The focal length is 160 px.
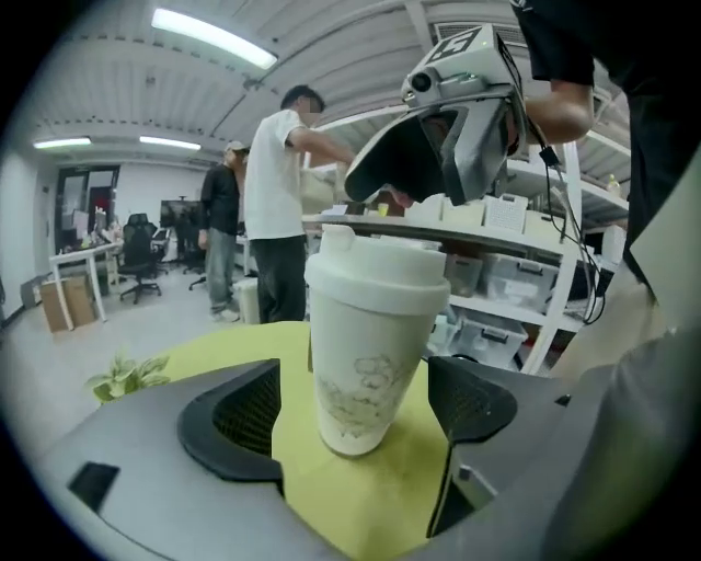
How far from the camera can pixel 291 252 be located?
2.413 ft

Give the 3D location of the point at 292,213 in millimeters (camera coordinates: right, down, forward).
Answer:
(-284, -296, 702)

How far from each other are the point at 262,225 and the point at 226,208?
1.015 m

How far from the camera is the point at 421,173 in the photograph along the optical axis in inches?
5.38

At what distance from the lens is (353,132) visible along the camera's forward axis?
1.206 metres

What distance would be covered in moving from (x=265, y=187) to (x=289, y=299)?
0.537 metres

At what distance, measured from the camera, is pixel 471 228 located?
2.665 ft

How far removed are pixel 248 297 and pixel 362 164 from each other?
1649 millimetres

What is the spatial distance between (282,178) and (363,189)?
714 mm

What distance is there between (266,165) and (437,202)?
96.4cm

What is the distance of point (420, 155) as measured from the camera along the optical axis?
12.3 cm

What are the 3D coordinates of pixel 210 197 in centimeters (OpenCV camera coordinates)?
(-130.0, -72.1, 112.0)

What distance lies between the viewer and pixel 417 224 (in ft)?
3.167

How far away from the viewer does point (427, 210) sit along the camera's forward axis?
37.89 inches

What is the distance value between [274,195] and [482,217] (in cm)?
111.8

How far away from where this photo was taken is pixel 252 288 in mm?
1403

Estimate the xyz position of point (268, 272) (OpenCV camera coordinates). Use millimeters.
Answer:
(-413, -25, 739)

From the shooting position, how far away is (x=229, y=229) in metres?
1.306
